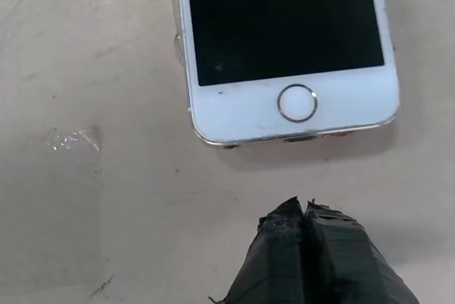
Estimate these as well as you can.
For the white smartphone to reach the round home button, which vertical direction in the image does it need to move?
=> down
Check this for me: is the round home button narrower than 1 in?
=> yes
